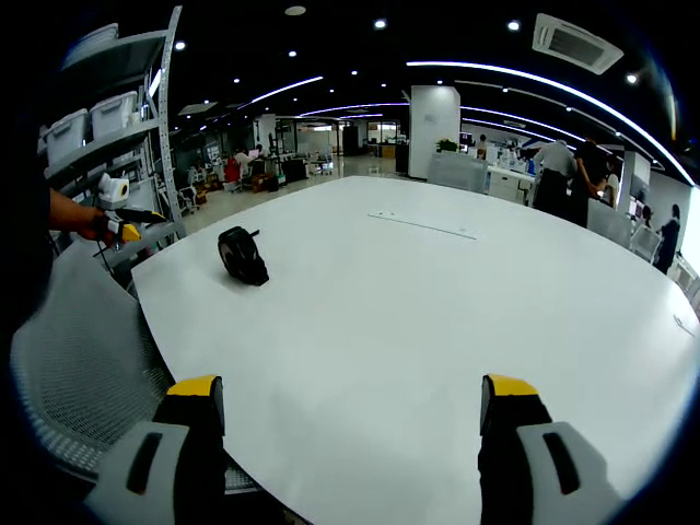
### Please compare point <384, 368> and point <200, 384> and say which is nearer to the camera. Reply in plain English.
Of point <384, 368> and point <200, 384>, the camera is closer to point <200, 384>.

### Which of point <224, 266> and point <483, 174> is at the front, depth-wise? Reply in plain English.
Weighing point <224, 266> against point <483, 174> for camera distance, the nearer is point <224, 266>.

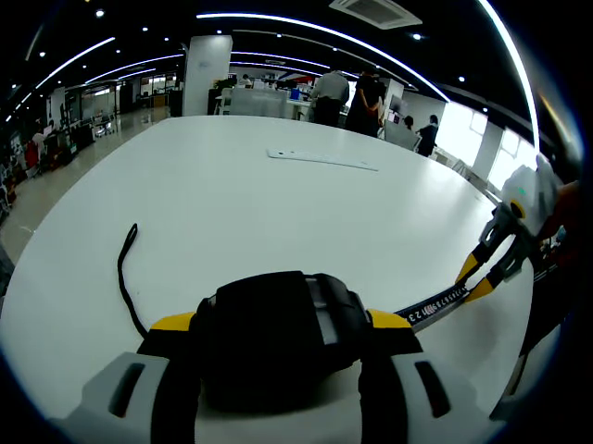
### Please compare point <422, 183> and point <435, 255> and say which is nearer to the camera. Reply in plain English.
Of point <422, 183> and point <435, 255>, the camera is closer to point <435, 255>.

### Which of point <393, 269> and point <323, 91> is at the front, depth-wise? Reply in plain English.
Weighing point <393, 269> against point <323, 91> for camera distance, the nearer is point <393, 269>.

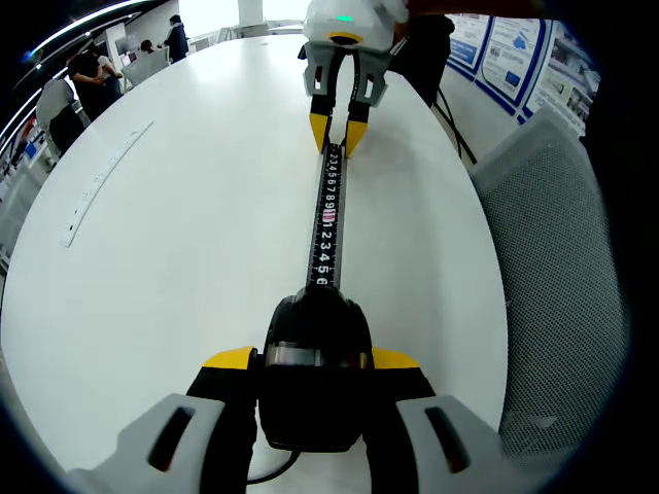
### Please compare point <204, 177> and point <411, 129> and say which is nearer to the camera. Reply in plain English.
Of point <204, 177> and point <411, 129>, the camera is closer to point <204, 177>.

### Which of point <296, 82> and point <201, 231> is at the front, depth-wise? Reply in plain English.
Weighing point <296, 82> against point <201, 231> for camera distance, the nearer is point <201, 231>.

